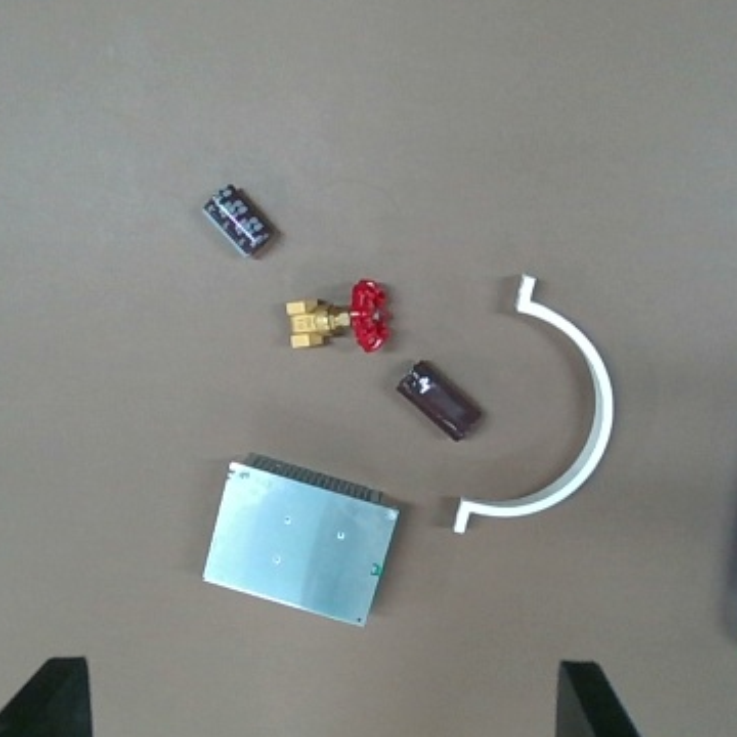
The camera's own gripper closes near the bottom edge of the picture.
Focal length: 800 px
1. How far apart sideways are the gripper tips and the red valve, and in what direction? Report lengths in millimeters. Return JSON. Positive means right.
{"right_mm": 7}
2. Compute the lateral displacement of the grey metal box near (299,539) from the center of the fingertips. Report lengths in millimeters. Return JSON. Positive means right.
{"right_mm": -45}
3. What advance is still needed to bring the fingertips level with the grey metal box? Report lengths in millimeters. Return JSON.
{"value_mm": 426}
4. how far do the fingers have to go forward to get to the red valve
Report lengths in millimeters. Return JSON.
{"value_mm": 405}
